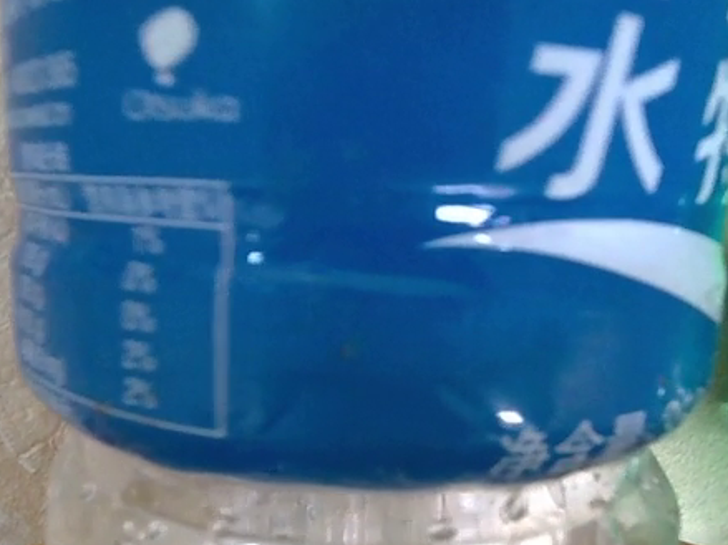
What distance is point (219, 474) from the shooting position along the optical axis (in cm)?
5.9

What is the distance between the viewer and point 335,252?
5.7 centimetres

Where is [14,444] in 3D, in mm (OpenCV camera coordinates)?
(-53, 26, 94)

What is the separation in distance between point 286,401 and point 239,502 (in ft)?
0.04

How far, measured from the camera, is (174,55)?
0.188 ft

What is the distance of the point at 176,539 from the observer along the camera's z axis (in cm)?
5.8

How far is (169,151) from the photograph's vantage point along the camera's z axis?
0.191 feet

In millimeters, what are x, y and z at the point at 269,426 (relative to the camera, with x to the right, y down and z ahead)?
(-8, 14, 57)

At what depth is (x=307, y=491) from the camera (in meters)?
0.06

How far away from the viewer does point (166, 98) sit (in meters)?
0.06

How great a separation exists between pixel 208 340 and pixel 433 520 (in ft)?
0.08

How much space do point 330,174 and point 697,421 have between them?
9.0 centimetres

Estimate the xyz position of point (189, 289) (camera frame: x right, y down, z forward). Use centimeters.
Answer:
(-1.6, 0.2, 5.8)

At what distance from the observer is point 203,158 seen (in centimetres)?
5.8

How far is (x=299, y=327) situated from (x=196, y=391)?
0.01 metres

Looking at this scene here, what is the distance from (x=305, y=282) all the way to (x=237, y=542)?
0.080 feet

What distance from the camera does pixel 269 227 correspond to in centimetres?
5.7
